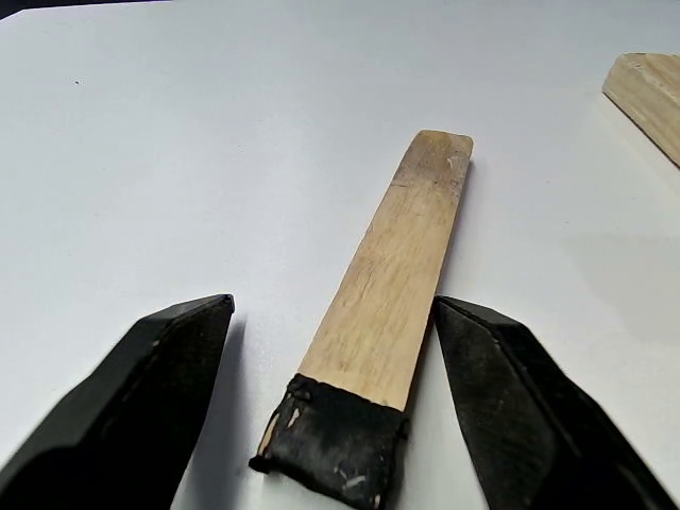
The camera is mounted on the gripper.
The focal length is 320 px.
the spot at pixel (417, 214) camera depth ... 4.3 inches
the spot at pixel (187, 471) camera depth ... 3.0 inches
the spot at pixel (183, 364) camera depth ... 2.7 inches
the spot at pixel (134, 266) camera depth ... 4.5 inches
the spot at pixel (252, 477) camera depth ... 3.0 inches
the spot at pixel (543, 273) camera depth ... 4.3 inches
